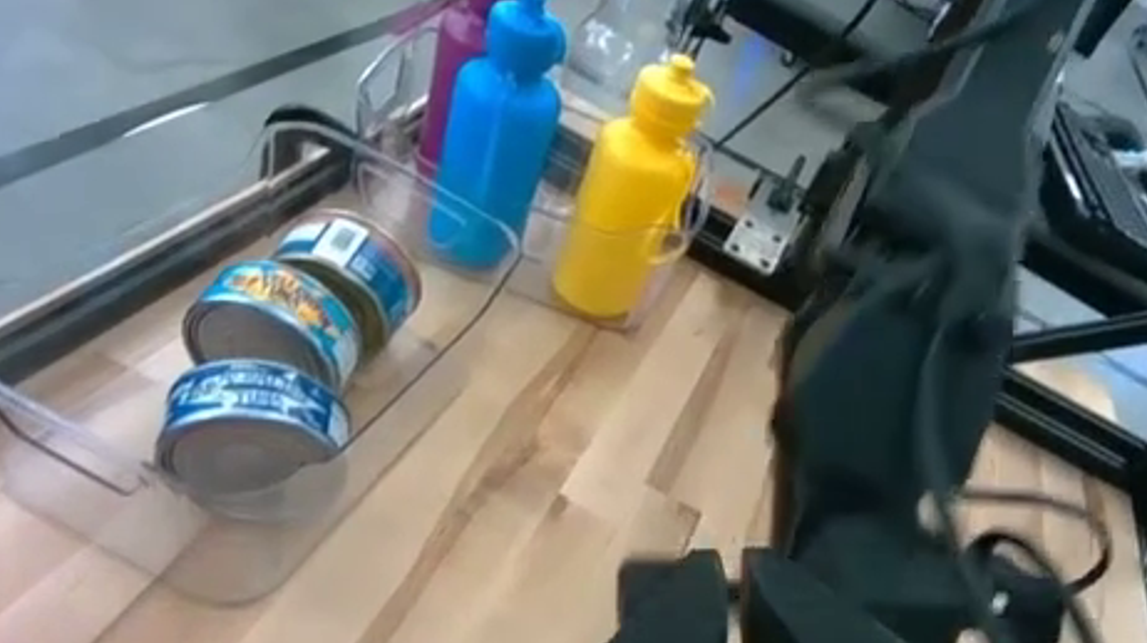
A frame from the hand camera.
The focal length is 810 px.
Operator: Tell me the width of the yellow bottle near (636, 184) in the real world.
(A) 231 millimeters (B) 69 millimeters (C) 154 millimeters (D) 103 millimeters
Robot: (B) 69 millimeters
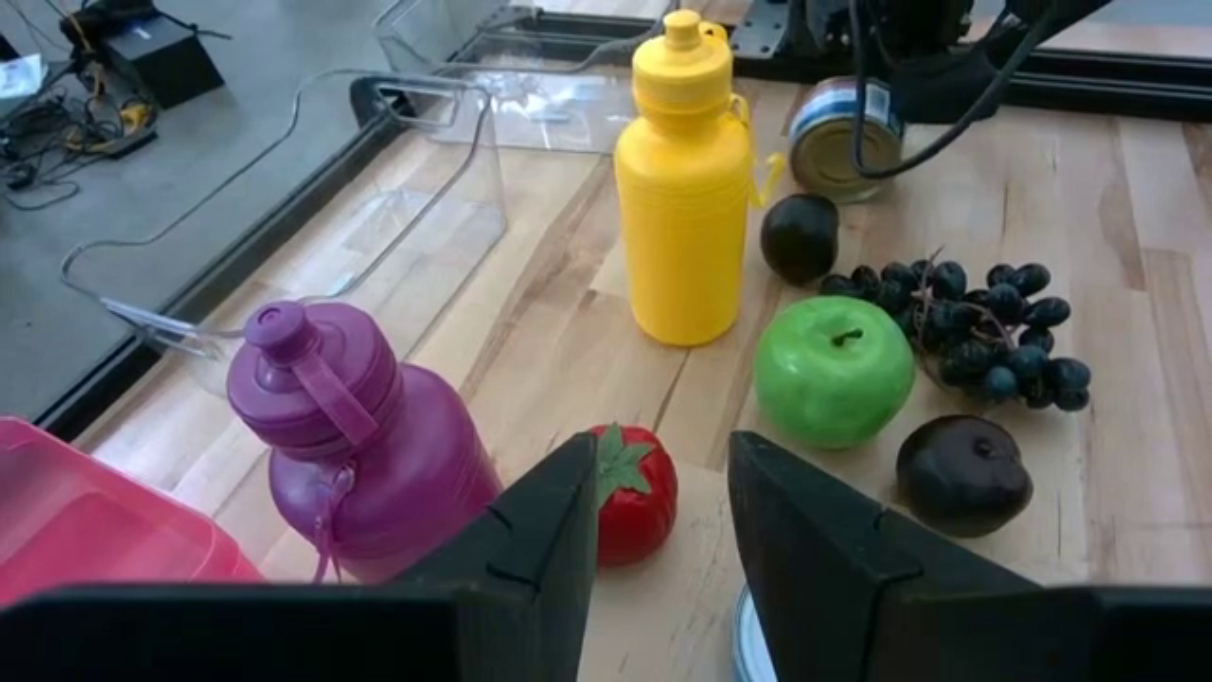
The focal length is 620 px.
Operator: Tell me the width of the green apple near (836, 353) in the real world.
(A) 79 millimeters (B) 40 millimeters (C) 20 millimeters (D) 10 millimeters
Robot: (A) 79 millimeters
